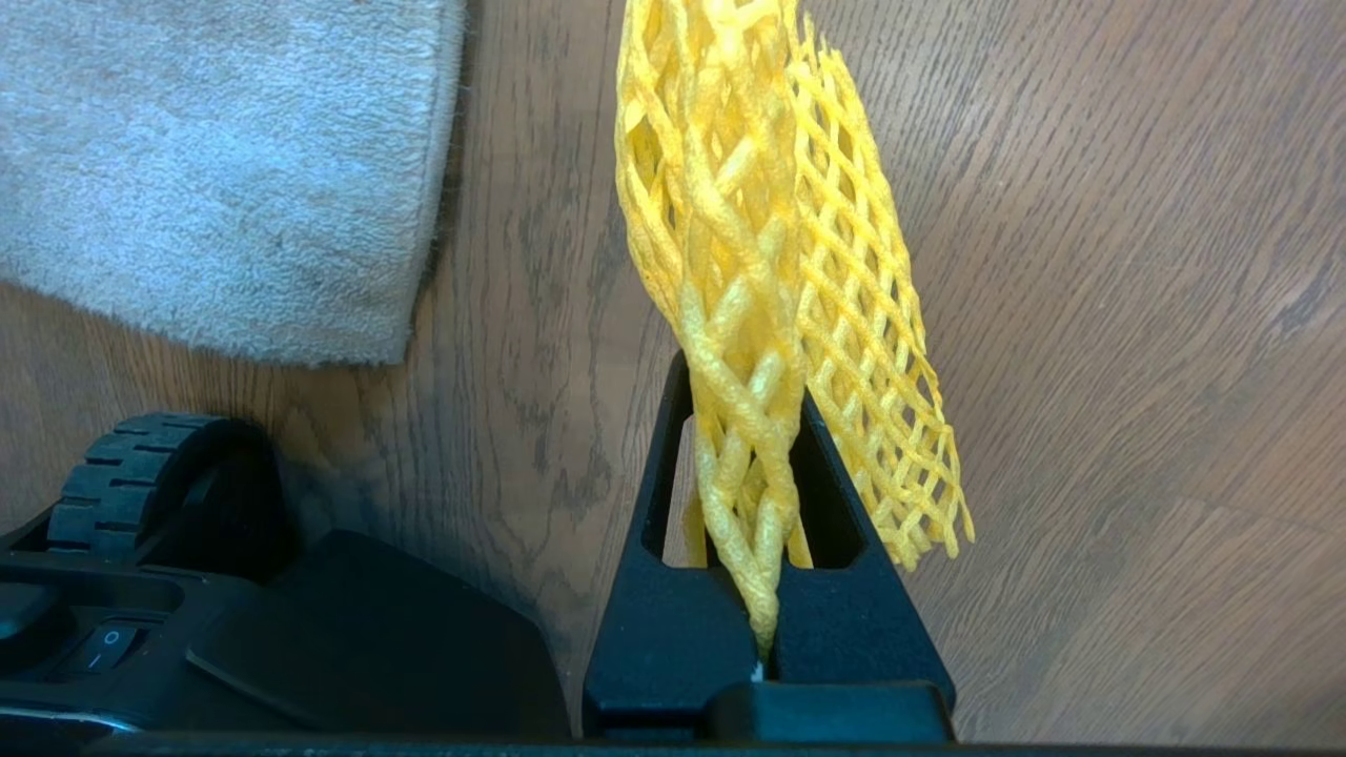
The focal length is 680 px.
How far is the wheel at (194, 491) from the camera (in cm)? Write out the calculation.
Physical span: about 13.3 cm
Edges: (66, 480), (280, 499)
Apparent span = sqrt((280 - 66)^2 + (499 - 480)^2) = 215 px
Distance = focal length * physical span / apparent span = 680 * 13.3 / 215 = 42.1 cm
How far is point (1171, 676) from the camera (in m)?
0.55
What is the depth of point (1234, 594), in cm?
50.9
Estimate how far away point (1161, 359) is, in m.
0.42
